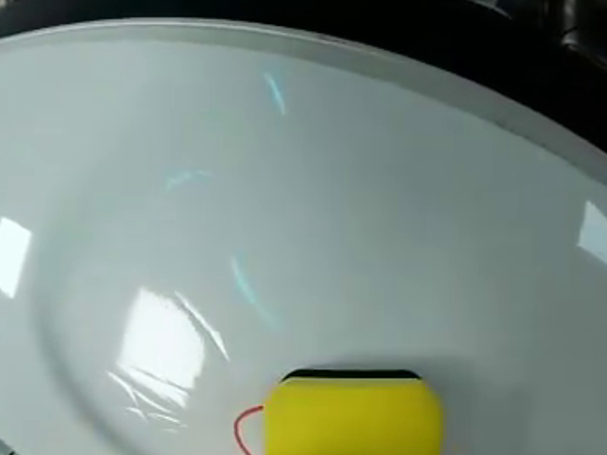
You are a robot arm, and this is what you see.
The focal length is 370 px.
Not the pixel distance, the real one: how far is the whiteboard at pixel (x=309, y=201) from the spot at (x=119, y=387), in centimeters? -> ~10.3 cm
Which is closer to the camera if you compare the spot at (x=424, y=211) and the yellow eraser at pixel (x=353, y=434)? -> the yellow eraser at pixel (x=353, y=434)
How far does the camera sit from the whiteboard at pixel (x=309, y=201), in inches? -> ~5.1 in
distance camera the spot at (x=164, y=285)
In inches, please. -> ~5.1 in
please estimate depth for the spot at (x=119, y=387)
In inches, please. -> ~4.9 in
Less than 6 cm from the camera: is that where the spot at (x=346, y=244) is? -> no
